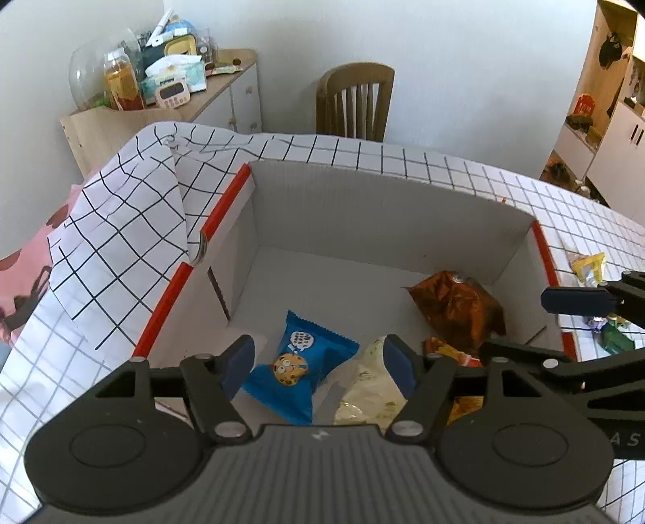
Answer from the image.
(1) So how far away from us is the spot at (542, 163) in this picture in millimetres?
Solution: 1052 millimeters
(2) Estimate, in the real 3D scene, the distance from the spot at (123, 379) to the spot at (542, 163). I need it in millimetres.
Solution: 1550 millimeters
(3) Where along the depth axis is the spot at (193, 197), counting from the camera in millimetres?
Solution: 386 millimeters
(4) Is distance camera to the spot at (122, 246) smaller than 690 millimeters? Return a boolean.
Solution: True
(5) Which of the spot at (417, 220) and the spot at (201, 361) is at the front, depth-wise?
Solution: The spot at (201, 361)
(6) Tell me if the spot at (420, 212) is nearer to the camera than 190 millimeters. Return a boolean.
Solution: False
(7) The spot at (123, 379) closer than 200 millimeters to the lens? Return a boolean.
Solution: True
